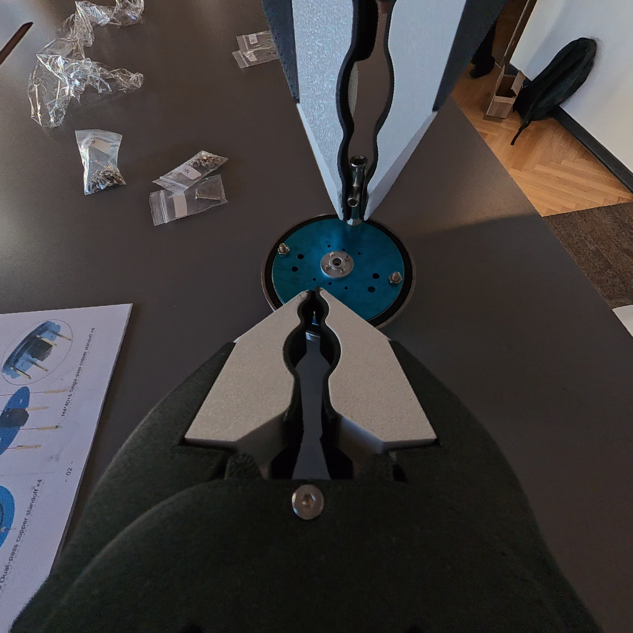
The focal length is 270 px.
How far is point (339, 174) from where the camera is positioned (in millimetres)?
144

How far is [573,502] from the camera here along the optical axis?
0.126 meters

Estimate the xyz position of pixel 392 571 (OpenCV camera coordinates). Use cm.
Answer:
(1.2, 4.0, 4.2)

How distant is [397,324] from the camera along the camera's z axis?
172 millimetres

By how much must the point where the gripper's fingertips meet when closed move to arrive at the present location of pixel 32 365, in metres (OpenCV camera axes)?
(-0.187, 0.047, 0.023)

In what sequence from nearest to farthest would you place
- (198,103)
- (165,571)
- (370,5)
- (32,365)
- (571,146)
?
1. (165,571)
2. (370,5)
3. (32,365)
4. (198,103)
5. (571,146)

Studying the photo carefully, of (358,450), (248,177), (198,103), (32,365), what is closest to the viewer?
(358,450)

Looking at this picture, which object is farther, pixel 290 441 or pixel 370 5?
pixel 370 5

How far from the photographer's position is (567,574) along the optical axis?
115 mm

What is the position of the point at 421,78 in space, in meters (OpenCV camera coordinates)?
(0.043, -0.098, 0.109)

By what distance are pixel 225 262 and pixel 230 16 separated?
487 mm

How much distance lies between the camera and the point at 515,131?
209.5 centimetres

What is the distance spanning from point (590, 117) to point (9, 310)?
311.4cm

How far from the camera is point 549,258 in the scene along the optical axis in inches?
7.37

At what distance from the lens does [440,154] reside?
244 mm

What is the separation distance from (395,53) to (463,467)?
0.480 ft

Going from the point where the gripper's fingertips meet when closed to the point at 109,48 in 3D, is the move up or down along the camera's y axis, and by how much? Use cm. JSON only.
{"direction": "up", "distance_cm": 38.0}

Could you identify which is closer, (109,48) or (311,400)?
(311,400)

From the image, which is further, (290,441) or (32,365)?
(32,365)

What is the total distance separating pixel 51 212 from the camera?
243 millimetres

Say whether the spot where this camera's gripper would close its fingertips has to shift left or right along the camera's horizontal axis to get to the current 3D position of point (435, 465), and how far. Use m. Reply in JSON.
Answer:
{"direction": "right", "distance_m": 0.027}

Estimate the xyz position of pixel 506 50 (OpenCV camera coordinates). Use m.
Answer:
(1.882, -2.641, 2.635)

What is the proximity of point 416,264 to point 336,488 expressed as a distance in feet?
0.564

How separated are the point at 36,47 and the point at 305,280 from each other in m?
0.639

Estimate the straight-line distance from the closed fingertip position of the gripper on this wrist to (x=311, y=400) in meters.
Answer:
0.063

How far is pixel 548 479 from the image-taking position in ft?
0.427

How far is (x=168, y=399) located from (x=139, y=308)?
0.146 meters
